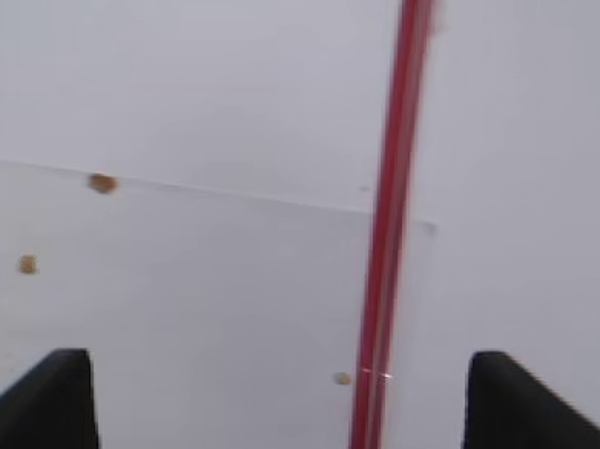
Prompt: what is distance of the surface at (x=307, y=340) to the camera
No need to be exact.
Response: 0.25 metres

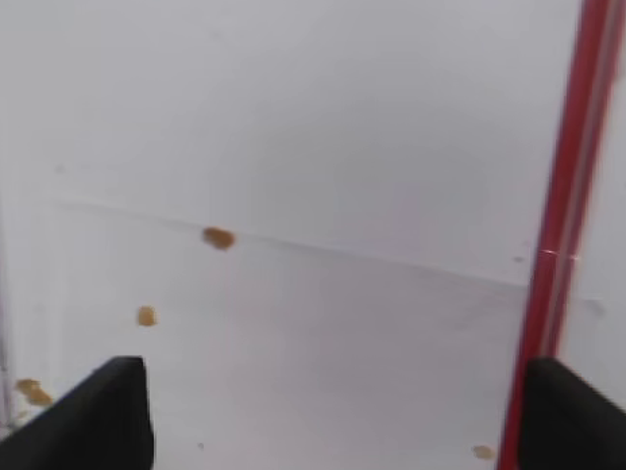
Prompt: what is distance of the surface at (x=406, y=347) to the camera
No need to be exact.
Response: 0.20 metres

